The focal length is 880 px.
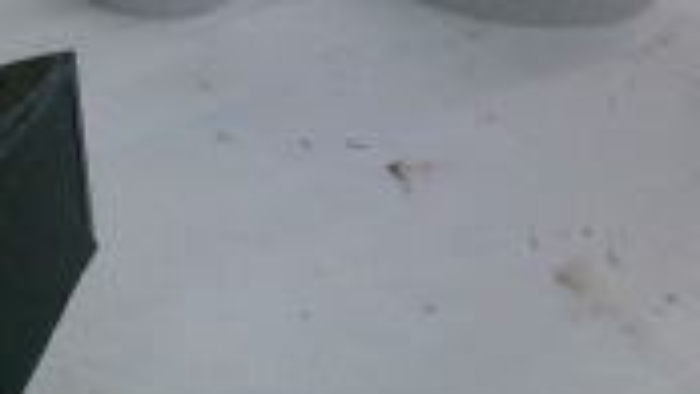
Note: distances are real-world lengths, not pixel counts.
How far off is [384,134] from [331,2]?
6.4 cm

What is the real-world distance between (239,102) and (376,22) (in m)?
0.065

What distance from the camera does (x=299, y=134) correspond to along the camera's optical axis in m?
0.236

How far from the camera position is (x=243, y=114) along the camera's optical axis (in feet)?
0.780

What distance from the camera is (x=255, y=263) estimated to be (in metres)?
0.203

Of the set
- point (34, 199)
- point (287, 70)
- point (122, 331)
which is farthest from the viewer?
point (287, 70)

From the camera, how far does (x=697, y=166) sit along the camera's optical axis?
0.863 feet

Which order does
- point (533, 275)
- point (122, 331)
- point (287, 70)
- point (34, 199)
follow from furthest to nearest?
point (287, 70), point (533, 275), point (122, 331), point (34, 199)

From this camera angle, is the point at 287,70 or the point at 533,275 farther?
the point at 287,70

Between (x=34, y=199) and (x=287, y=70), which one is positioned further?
(x=287, y=70)

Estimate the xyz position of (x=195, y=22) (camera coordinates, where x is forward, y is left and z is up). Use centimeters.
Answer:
(26.2, 4.7, 5.4)

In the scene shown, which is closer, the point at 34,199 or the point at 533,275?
the point at 34,199

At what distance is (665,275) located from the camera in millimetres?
227

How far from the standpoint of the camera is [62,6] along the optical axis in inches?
10.02

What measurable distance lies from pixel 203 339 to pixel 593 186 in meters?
0.120

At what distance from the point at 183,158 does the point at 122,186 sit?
0.018m

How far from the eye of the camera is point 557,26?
0.987 ft

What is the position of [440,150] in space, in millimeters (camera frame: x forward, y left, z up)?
(244, -25, 13)

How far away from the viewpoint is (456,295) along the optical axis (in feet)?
0.686

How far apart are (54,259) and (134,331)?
0.323ft

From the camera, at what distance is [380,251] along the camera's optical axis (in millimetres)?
213

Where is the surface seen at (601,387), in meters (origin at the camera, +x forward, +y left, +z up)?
(0.199, -0.055, -0.041)

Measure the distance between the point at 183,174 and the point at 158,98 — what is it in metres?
0.030
